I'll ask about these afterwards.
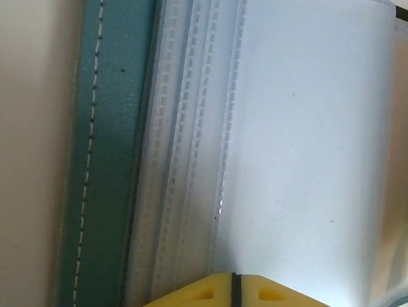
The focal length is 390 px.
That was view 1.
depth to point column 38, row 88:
7.2 centimeters
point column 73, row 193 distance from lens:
7.7 centimeters
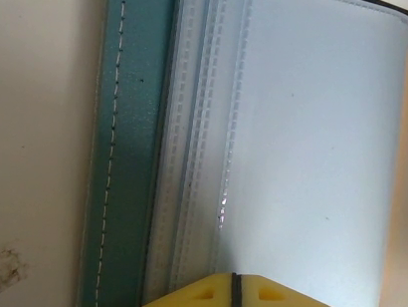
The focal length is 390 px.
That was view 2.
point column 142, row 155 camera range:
8.0 centimeters
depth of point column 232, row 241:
8.5 centimeters
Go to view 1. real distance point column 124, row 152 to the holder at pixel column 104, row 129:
0.6 centimeters
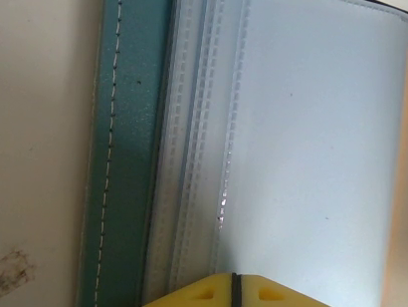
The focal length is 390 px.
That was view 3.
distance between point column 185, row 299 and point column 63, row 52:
5.3 centimeters
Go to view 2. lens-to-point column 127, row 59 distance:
7.7 centimeters
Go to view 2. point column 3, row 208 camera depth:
7.4 centimeters
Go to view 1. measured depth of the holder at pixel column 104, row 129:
7.7 centimeters
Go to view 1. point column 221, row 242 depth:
9.2 centimeters
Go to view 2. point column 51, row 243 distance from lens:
7.9 centimeters
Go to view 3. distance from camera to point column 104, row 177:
7.9 centimeters
